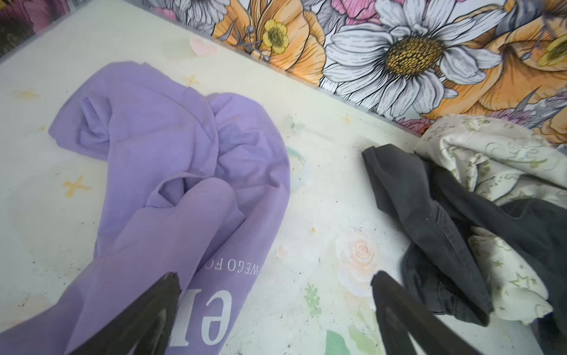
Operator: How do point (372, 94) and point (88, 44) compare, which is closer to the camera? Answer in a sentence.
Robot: Between point (372, 94) and point (88, 44), the lens is nearest to point (88, 44).
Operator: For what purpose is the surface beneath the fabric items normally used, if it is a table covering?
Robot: A table covering is normally used to protect or decorate a table.
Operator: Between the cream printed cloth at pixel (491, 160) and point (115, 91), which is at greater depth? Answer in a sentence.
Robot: Checking the cream printed cloth at pixel (491, 160) against point (115, 91), the farther from the camera turns out to be the cream printed cloth at pixel (491, 160).
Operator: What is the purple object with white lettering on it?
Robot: A piece of fabric, possibly a garment.
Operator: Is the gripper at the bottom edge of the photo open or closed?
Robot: It is open.
